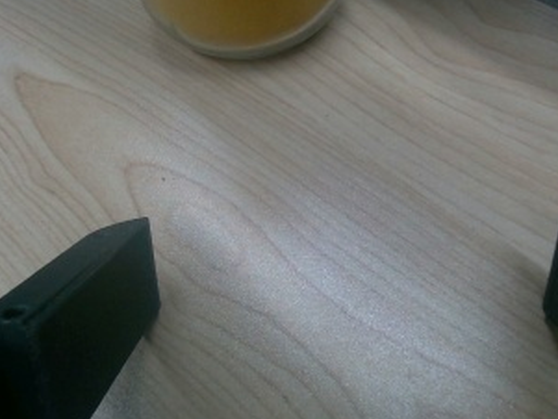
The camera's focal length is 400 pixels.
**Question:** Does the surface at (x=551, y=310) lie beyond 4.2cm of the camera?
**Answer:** Yes.

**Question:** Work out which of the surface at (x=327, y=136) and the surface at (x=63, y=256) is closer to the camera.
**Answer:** The surface at (x=63, y=256).

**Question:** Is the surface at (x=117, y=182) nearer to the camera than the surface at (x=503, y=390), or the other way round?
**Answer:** The surface at (x=503, y=390).

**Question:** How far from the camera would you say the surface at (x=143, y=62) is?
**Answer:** 12.1cm.

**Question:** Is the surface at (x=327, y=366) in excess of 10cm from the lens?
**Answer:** No.

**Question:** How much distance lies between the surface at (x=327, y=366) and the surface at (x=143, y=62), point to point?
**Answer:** 9.8cm.

